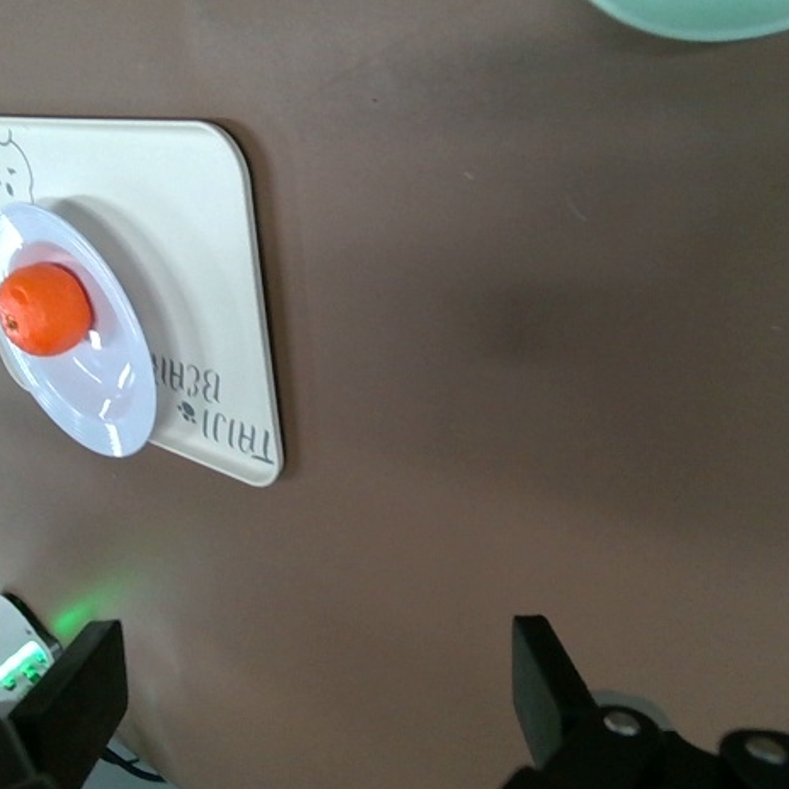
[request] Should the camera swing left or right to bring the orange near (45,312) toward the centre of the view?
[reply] Left.
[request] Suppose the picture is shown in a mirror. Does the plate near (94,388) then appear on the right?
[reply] Yes.
